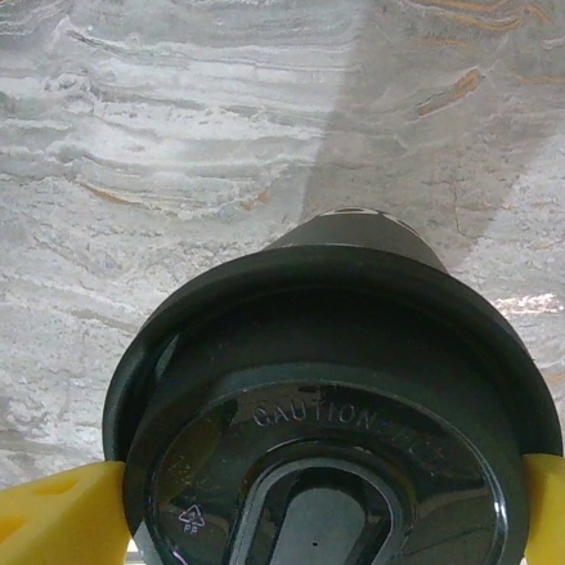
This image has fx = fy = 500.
What is the separation between the fingertips and the takeout coffee at <330, 371>?
Answer:
About 0.030 meters.
